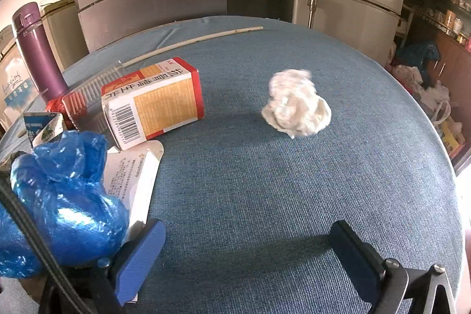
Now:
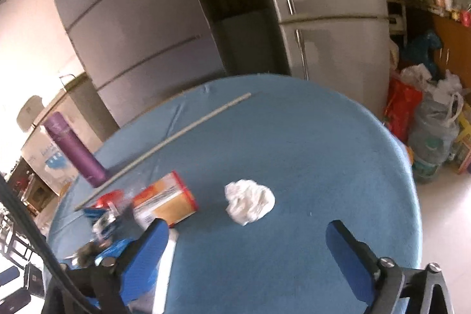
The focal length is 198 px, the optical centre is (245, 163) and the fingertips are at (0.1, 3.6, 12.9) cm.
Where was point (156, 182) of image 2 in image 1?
[147, 67]
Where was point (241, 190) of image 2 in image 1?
[295, 86]
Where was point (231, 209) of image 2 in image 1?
[279, 109]
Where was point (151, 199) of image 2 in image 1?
[136, 83]
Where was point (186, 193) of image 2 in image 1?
[195, 81]
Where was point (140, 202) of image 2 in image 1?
[116, 87]
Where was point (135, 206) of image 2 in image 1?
[107, 92]
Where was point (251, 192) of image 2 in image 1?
[308, 92]
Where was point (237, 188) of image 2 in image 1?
[290, 81]
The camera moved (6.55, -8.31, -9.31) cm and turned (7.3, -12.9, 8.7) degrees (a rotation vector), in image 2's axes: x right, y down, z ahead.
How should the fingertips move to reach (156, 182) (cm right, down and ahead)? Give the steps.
Match in image 1: (147, 67)
Lens distortion: too large to triangulate
Estimated depth ≈ 27.0 cm
Right of the camera ≈ -13.1 cm
Down from the camera ≈ 2.9 cm
From the fingertips = (right, down, depth) - fingertips = (-13.1, 2.9, 27.0) - (0.1, 3.6, 12.9) = (-13.2, -0.7, 14.1) cm
Between the fingers? no
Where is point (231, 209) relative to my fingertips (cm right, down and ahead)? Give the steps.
Match in image 1: (279, 109)
Lens distortion: small
With the camera's turn undone = (279, 109) rotated by (-7.3, 12.9, -8.7) degrees = (319, 125)
Parallax in x = 319 - 231 = 88 px
Pixels from centre = 319 - 245 = 74 px
Depth = (focal length × move right - pixels from centre × move ahead) / parallax = (198 × 6.55 - 74 × (-9.31)) / 88 = (1296.9 - (-688.94)) / 88 = 1985.84 / 88 = 22.6 cm
Right of the camera ≈ -1.6 cm
Down from the camera ≈ 5.5 cm
From the fingertips = (right, down, depth) - fingertips = (-1.6, 5.5, 22.6) - (0.1, 3.6, 12.9) = (-1.7, 1.9, 9.7) cm
Between the fingers? no
